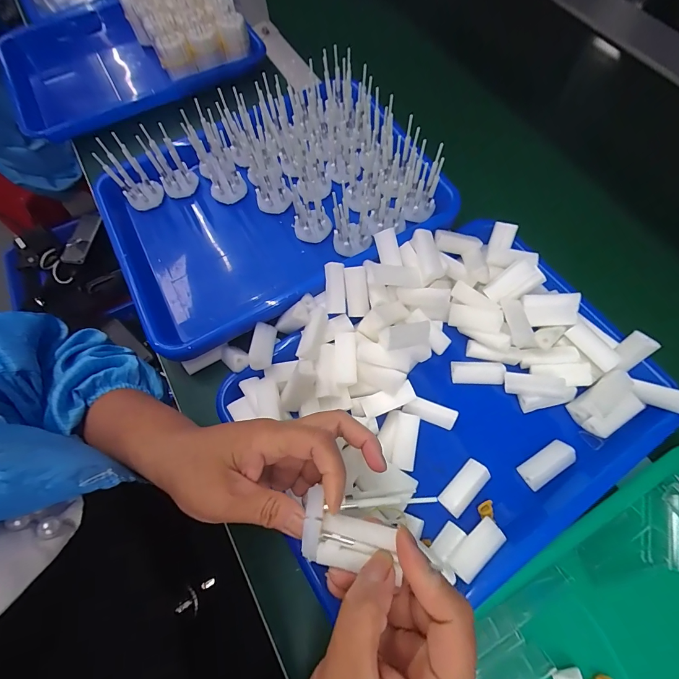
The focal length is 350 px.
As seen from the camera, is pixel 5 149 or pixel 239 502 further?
pixel 5 149

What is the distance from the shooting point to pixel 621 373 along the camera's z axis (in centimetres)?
28.9

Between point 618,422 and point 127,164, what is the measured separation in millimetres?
530

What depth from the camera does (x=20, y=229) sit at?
797 millimetres

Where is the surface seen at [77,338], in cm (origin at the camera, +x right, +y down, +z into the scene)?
(-23.8, -0.1, 31.7)

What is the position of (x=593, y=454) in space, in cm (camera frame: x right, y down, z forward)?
(21.4, 9.6, 29.3)

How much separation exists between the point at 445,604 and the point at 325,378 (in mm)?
178

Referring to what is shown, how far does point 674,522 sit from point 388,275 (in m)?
0.29

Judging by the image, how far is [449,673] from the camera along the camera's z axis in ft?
0.48

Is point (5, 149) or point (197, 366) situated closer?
point (197, 366)

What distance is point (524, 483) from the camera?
0.976ft

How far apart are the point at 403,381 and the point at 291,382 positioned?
0.315ft

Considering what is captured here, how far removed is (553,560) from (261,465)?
22.7 cm

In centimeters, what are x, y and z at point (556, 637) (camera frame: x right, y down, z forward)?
(15.8, 21.7, 25.5)

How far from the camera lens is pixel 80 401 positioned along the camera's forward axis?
268 millimetres

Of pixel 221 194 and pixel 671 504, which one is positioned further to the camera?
pixel 221 194

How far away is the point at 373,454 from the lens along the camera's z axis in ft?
0.76

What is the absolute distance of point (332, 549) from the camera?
0.611 feet

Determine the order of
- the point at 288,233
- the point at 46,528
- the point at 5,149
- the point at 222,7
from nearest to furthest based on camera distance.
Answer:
1. the point at 46,528
2. the point at 288,233
3. the point at 222,7
4. the point at 5,149

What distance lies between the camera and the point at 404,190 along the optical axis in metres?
0.35

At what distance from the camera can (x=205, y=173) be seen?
39.8cm

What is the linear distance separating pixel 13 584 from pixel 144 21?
61.7cm

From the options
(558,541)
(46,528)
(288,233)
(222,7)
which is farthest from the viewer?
(222,7)
